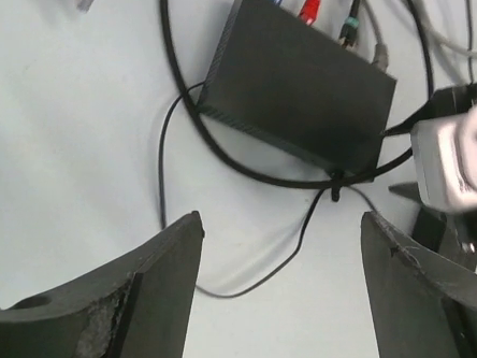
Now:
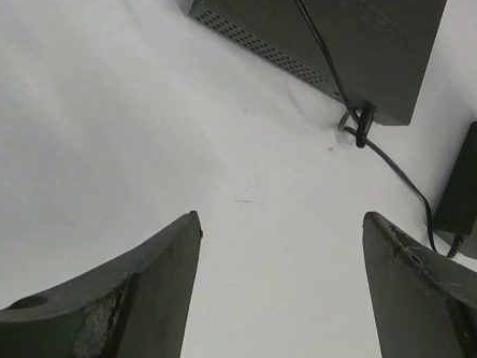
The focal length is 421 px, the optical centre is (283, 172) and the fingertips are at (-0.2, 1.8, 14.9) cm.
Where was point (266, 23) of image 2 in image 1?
[255, 109]
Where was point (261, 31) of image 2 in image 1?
[250, 117]
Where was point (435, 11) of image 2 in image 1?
[387, 93]
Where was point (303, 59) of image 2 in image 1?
[285, 136]
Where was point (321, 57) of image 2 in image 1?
[300, 134]
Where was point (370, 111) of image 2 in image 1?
[340, 174]
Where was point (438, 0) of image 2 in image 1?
[389, 85]
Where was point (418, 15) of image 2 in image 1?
[374, 97]
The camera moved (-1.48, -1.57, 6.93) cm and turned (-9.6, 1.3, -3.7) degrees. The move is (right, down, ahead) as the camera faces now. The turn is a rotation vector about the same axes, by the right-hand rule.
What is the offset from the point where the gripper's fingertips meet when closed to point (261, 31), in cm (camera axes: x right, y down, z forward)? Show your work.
In image 1: (250, 117)
Lens distortion: small
Without the rotation = (250, 117) rotated by (9.6, -1.3, 3.7) degrees = (245, 40)
Parallax in x = 245 − 261 = -16 px
Pixels from centre = 245 − 283 = -38 px
Depth = (focal length × move right − pixels from centre × move ahead) / parallax = (421 × (-1.48) − (-38) × 6.93) / (-16) = (-623.08 − (-263.34)) / (-16) = -359.74 / (-16) = 22.5 cm
Right of the camera = (x − centre x) × depth / focal length = (261 − 283) × 22.5 / 421 = -1.2 cm
Down from the camera = (y − centre y) × depth / focal length = (31 − 172) × 22.5 / 421 = -7.5 cm
Offset = (right, down, depth) − fingertips = (-1.2, -7.5, 22.5) − (-0.2, 1.8, 14.9) = (-1.0, -9.3, 7.6) cm
Between the fingers? no
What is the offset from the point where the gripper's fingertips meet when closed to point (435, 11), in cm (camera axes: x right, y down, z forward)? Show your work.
In image 1: (387, 93)
Lens distortion: small
Without the rotation = (387, 93) rotated by (9.6, -1.3, 3.7) degrees = (389, 25)
Parallax in x = 389 − 435 = -46 px
Pixels from centre = 389 − 283 = 106 px
Depth = (focal length × move right − pixels from centre × move ahead) / parallax = (421 × (-1.48) − 106 × 6.93) / (-46) = (-623.08 − 734.58) / (-46) = -1357.66 / (-46) = 29.5 cm
Right of the camera = (x − centre x) × depth / focal length = (435 − 283) × 29.5 / 421 = 10.7 cm
Down from the camera = (y − centre y) × depth / focal length = (11 − 172) × 29.5 / 421 = -11.3 cm
Offset = (right, down, depth) − fingertips = (10.7, -11.3, 29.5) − (-0.2, 1.8, 14.9) = (10.9, -13.1, 14.6) cm
Between the fingers? no
